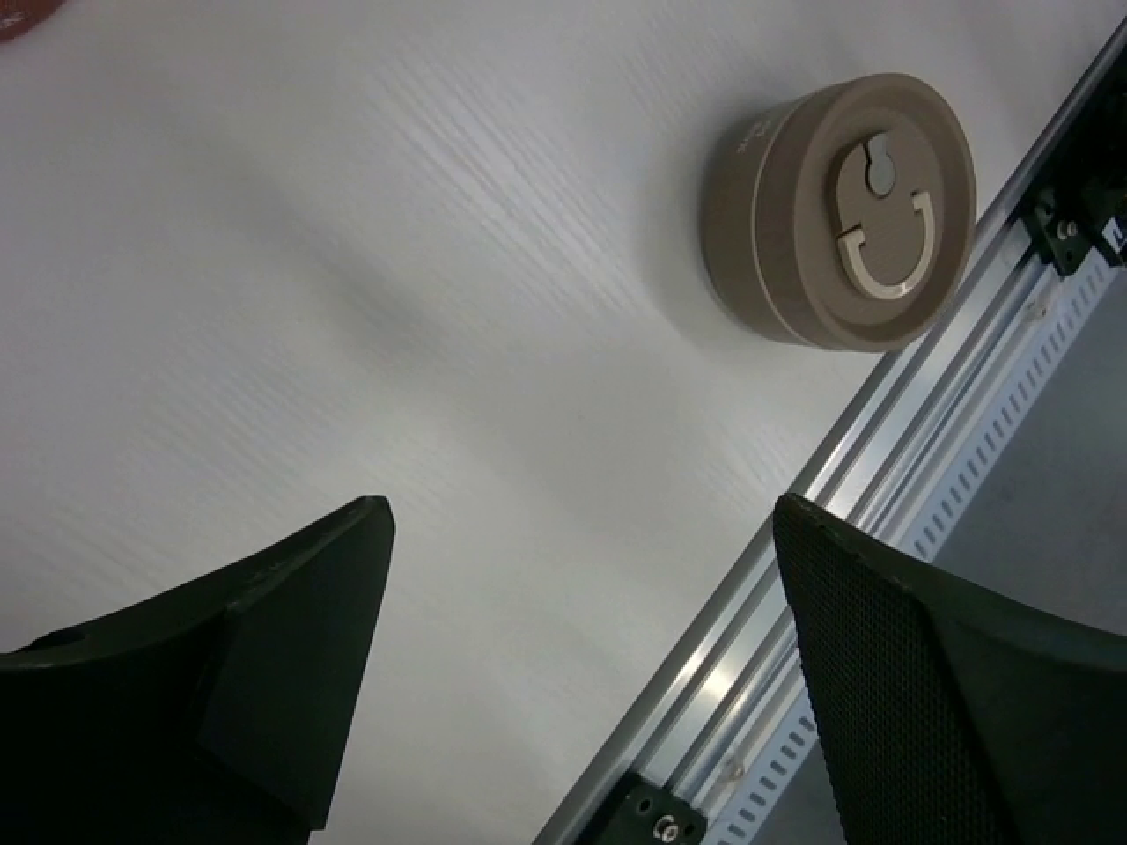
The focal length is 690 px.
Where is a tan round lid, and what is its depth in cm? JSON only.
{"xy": [839, 210], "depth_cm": 27.8}
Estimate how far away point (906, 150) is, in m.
0.290
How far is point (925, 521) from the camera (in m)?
0.438
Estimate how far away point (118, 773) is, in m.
0.065
